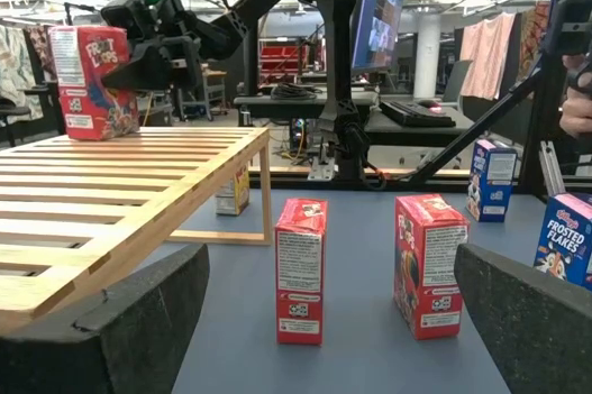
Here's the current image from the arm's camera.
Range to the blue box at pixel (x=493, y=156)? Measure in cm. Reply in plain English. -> The range from the camera to the blue box at pixel (x=493, y=156) is 56.0 cm.
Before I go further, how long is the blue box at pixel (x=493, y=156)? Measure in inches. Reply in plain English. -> Physically, the blue box at pixel (x=493, y=156) is about 5.0 in in length.
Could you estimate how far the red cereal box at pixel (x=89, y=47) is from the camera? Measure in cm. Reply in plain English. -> Seen from the camera, the red cereal box at pixel (x=89, y=47) lies at a depth of 38.6 cm.
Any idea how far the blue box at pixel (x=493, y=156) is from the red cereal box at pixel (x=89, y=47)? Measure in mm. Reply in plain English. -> Between the blue box at pixel (x=493, y=156) and the red cereal box at pixel (x=89, y=47), the distance is 561 mm.
